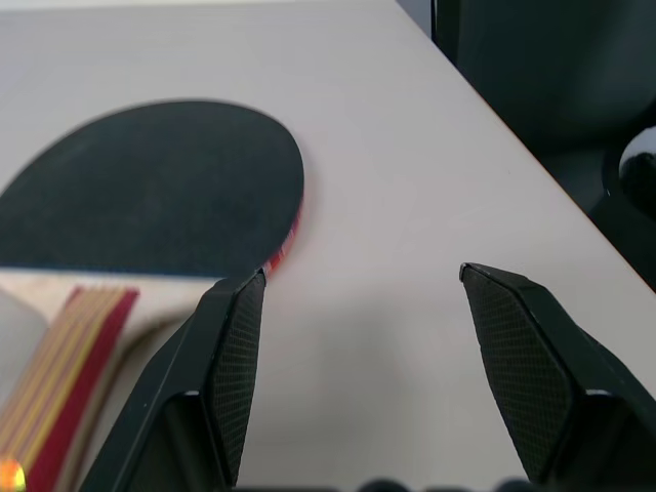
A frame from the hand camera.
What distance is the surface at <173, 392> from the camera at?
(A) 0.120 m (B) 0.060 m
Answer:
B
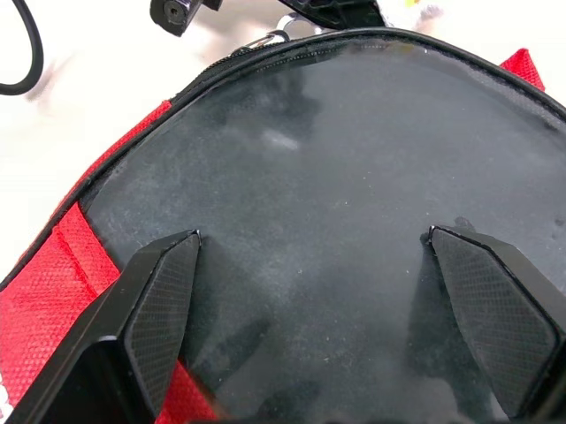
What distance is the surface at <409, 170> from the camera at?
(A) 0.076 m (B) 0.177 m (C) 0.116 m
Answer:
C
